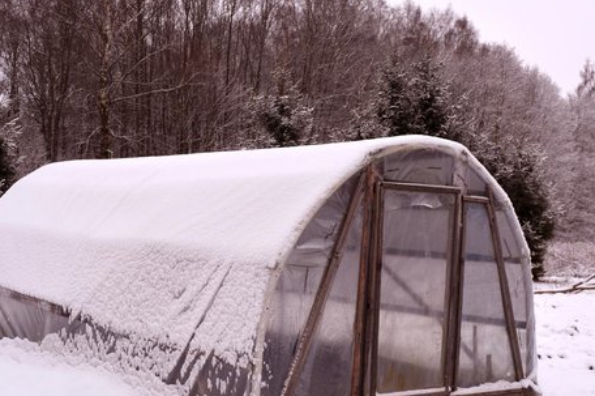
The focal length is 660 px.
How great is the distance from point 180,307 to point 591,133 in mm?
47316

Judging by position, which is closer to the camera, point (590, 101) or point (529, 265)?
point (529, 265)

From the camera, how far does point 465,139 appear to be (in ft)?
69.6

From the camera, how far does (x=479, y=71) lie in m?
39.9

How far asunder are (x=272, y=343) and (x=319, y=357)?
0.57 m

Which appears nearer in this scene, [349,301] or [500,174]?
[349,301]

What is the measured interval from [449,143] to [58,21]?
25.1 m

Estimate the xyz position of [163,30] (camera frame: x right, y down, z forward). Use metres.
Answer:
(-6.08, -7.57, 30.54)

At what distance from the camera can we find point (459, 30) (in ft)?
155

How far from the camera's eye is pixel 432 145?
7071mm

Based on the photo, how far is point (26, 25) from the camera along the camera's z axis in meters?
30.1

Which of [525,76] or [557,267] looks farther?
[525,76]

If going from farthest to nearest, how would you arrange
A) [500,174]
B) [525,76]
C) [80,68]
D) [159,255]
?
1. [525,76]
2. [80,68]
3. [500,174]
4. [159,255]

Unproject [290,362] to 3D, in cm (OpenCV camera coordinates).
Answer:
(-7, 149, 592)

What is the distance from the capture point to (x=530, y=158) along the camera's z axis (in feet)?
72.5

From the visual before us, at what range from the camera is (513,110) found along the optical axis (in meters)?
40.7

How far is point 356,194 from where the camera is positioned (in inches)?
258

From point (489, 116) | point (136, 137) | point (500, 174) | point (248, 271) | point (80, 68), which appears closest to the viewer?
point (248, 271)

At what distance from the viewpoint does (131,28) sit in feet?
75.6

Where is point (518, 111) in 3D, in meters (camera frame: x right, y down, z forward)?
(13.59, -5.27, 41.03)

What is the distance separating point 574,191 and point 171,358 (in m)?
39.8

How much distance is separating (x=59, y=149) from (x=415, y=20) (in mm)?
25201

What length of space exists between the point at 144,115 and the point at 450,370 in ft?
79.8
